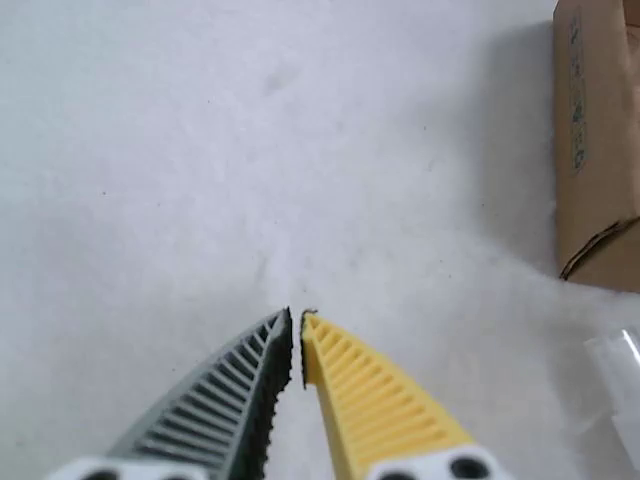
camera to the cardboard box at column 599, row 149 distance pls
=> From the look of it, the cardboard box at column 599, row 149 is 0.16m from the camera.
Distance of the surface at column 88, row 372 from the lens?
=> The picture puts the surface at column 88, row 372 at a depth of 0.17m.
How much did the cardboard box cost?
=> I can't tell its price from a photo.
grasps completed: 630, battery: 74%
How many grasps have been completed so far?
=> 630 grasps
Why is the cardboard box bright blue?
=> It isn't blue; it's brown.
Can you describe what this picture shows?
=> Two ribbed gripper fingers, one grey and one yellow, point over a pale surface with part of a brown cardboard box and a clear plastic item at the right.
